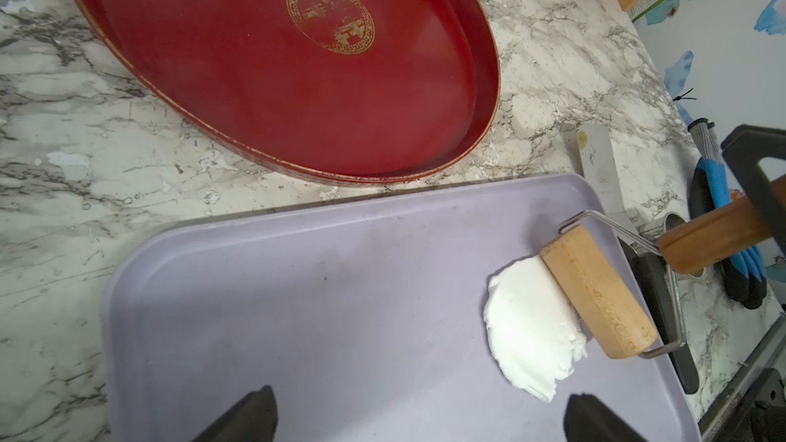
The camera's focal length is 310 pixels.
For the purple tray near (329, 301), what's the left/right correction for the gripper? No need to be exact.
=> Left: 5 cm
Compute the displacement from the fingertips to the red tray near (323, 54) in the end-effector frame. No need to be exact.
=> Left: 7 cm; up: 9 cm; forward: 21 cm
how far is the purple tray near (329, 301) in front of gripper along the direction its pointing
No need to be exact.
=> About 9 cm
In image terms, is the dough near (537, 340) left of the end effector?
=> No
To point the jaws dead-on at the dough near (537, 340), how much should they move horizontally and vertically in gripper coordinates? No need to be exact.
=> Right: 9 cm; down: 9 cm
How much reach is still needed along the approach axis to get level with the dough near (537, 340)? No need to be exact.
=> About 12 cm
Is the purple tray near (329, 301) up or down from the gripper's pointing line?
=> Down
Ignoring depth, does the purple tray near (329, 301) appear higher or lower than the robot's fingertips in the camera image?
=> Higher
